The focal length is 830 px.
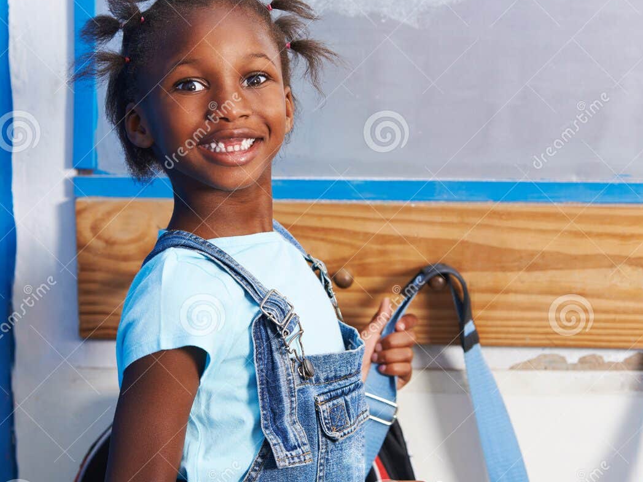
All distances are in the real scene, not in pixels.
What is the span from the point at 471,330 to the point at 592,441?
0.85ft

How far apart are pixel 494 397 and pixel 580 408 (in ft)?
0.52

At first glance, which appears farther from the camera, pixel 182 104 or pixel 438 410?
pixel 438 410

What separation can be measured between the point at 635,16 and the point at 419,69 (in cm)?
29

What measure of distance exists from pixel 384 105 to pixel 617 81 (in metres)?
0.31

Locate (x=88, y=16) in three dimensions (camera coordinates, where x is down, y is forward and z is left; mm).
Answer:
(-305, 1115, 317)

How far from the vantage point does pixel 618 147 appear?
1.13 m

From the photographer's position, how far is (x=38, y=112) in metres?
1.13

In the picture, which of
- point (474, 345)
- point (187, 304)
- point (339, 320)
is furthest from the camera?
point (474, 345)

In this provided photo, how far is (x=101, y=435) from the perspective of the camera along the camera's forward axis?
3.39 feet

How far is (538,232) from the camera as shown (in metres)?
1.12

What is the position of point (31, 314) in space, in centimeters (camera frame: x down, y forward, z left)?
(10, 115, 41)

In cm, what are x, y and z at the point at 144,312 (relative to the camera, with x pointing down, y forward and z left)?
(6, 70, 15)

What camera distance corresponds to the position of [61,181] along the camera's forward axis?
1.13 metres

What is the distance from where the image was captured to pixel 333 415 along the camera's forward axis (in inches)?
30.7

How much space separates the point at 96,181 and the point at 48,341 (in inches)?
9.5

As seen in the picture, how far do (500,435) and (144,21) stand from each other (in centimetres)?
69

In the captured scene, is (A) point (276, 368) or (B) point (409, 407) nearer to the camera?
(A) point (276, 368)

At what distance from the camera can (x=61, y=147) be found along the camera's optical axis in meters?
1.13

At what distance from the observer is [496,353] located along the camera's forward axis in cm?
116

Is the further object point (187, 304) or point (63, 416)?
point (63, 416)

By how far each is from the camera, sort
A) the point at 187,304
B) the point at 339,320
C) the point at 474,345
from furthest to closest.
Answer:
the point at 474,345 > the point at 339,320 > the point at 187,304

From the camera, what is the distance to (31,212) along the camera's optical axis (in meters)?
1.14
